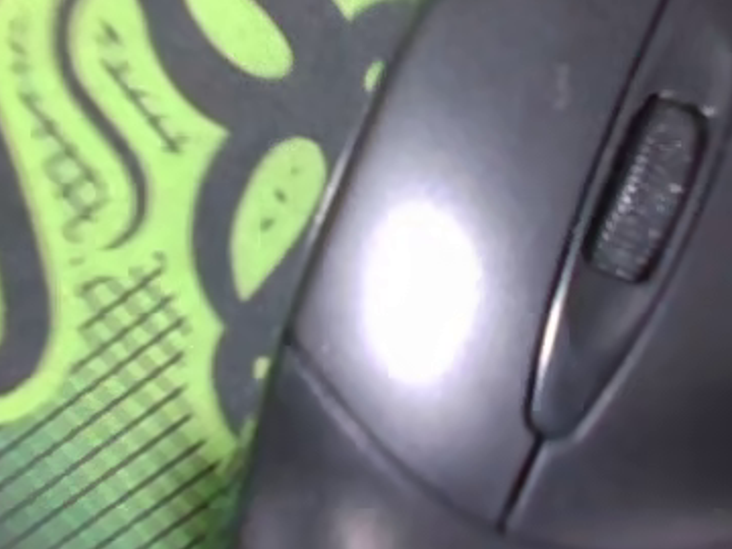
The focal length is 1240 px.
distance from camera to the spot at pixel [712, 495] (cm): 12.8
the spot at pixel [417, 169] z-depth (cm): 12.4
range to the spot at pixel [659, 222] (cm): 12.2
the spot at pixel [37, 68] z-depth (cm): 15.0
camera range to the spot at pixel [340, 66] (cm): 14.7
